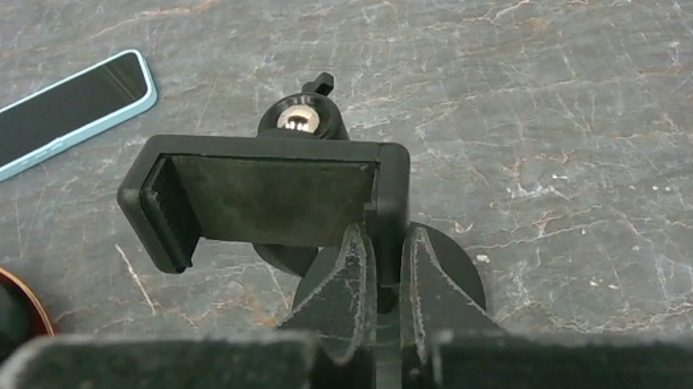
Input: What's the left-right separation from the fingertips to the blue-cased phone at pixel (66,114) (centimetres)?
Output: Left by 28.0 centimetres
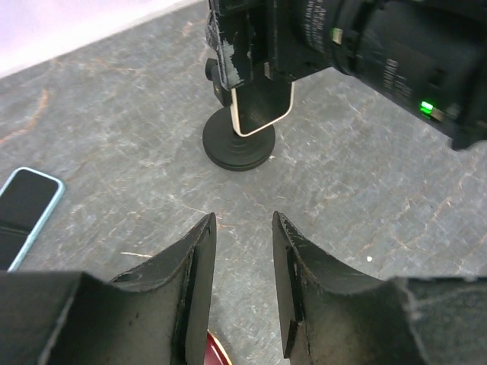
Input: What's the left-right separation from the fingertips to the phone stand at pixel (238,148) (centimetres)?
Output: Left by 1.2 centimetres
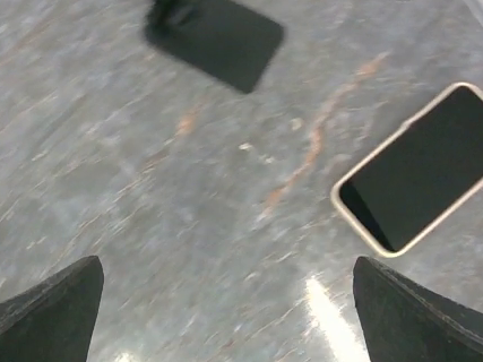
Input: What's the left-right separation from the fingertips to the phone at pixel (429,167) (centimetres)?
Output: Right by 16.1 centimetres
